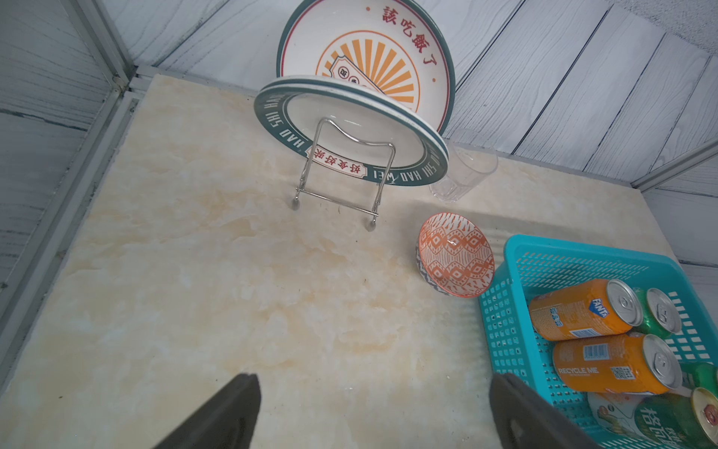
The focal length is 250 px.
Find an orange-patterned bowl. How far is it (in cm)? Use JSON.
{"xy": [454, 256], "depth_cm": 38.2}
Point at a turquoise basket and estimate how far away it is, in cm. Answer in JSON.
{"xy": [544, 265], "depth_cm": 35.6}
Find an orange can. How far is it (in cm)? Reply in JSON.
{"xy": [629, 362], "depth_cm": 28.4}
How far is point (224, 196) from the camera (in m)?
0.329
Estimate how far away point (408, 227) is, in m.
0.394
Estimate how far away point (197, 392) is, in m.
0.243
